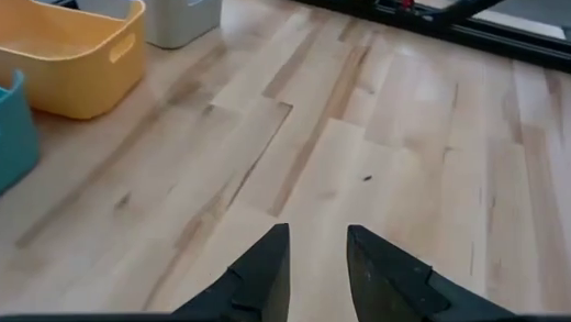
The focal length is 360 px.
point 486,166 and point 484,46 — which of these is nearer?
point 486,166

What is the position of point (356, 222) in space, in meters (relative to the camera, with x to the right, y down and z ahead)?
(0.062, 0.054, 0.312)

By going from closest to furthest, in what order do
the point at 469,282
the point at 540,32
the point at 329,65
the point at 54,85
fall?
the point at 469,282 < the point at 54,85 < the point at 329,65 < the point at 540,32

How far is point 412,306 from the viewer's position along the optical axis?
0.062 meters

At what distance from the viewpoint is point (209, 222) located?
29.8 centimetres

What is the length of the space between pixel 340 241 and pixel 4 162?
27.9cm

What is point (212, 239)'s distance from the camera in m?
0.287

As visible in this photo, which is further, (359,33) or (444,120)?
(359,33)

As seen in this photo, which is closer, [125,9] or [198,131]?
[198,131]

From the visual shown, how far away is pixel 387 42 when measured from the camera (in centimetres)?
55.4

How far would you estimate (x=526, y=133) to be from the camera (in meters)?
0.428

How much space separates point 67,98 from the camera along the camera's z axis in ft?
1.107

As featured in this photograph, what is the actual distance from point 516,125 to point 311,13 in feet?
1.162

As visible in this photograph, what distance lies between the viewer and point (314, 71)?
47.7 centimetres

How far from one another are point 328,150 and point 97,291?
0.797ft

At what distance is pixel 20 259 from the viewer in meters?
0.259

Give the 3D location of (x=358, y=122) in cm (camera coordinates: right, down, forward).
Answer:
(8.4, -4.4, 41.0)

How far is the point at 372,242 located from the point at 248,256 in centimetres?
3.2

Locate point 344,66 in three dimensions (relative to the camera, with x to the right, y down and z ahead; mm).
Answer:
(80, -129, 493)

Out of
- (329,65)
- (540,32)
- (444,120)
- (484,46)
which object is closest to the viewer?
(444,120)

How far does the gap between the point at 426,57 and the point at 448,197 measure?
0.272 meters

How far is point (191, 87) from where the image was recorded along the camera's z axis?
42.7cm

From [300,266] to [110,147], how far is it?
0.710 feet
